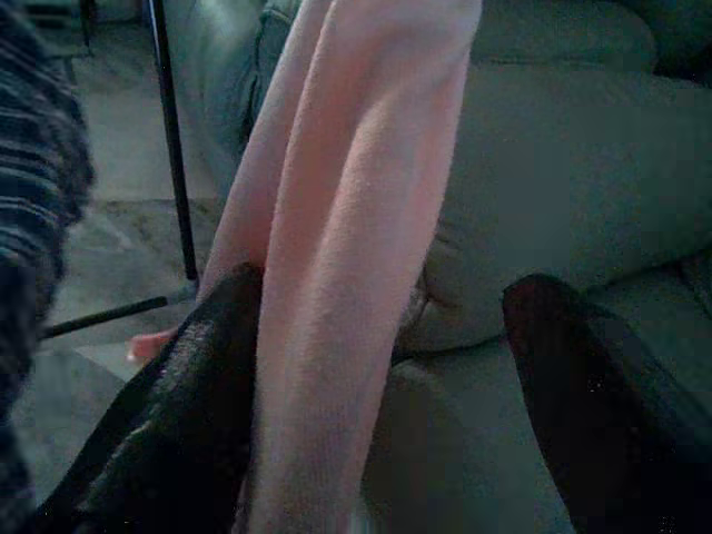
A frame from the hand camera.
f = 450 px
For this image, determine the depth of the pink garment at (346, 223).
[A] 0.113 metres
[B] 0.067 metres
B
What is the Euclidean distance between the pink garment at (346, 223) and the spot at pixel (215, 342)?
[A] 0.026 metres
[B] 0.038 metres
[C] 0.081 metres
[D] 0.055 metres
A
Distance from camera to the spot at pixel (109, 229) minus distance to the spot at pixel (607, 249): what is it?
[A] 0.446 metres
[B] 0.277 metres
A
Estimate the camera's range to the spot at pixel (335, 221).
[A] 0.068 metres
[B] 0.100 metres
A
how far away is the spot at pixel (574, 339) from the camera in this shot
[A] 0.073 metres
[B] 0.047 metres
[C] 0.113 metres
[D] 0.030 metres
A
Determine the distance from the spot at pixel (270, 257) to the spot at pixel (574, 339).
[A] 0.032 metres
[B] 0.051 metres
B
